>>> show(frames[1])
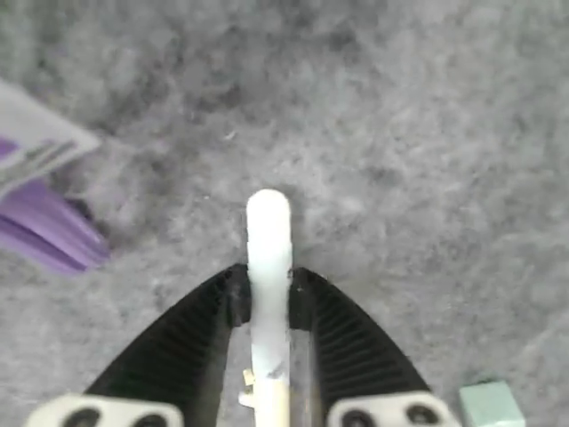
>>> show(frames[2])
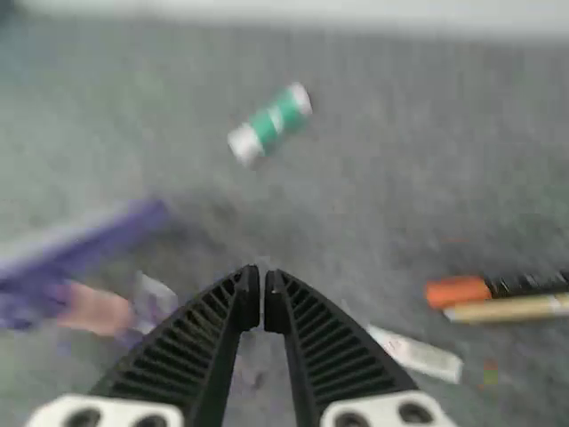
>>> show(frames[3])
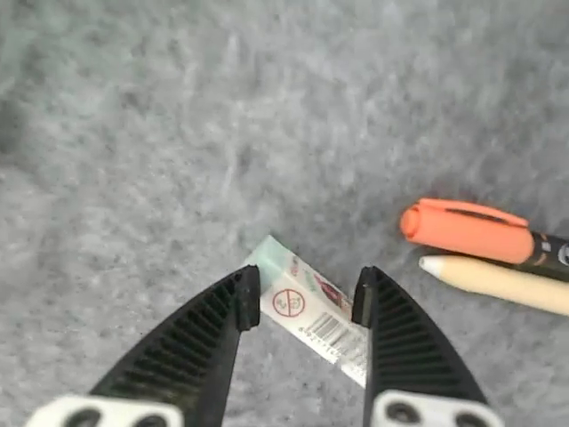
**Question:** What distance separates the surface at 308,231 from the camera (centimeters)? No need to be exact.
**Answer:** Approx. 13 centimeters.

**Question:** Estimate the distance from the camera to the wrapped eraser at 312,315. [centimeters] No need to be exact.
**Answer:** Approx. 13 centimeters.

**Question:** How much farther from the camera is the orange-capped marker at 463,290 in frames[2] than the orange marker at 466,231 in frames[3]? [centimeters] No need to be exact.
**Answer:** 14 centimeters.

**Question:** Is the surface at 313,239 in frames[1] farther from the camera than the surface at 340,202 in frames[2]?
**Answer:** No.

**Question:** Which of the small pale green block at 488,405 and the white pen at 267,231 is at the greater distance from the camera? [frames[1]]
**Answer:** The small pale green block.

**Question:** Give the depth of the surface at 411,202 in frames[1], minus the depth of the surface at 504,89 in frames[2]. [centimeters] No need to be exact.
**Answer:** -21 centimeters.

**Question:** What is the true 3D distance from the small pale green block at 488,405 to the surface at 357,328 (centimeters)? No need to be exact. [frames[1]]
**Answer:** Approx. 9 centimeters.

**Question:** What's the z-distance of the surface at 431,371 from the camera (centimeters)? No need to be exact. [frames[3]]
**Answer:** Approx. 8 centimeters.

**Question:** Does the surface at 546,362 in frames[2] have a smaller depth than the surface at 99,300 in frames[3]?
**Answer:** No.

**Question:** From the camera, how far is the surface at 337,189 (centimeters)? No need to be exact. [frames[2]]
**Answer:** Approx. 31 centimeters.

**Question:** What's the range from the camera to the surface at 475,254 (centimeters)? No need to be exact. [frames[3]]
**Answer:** Approx. 13 centimeters.

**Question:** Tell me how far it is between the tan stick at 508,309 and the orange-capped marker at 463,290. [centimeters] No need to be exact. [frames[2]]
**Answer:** Approx. 3 centimeters.

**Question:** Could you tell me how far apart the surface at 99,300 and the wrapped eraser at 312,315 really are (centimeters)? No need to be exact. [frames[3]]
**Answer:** Approx. 7 centimeters.

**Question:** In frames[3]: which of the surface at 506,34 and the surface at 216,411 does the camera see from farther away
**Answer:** The surface at 506,34.

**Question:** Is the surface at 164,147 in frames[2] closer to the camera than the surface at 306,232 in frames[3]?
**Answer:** No.

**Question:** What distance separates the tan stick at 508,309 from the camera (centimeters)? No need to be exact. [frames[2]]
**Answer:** Approx. 26 centimeters.

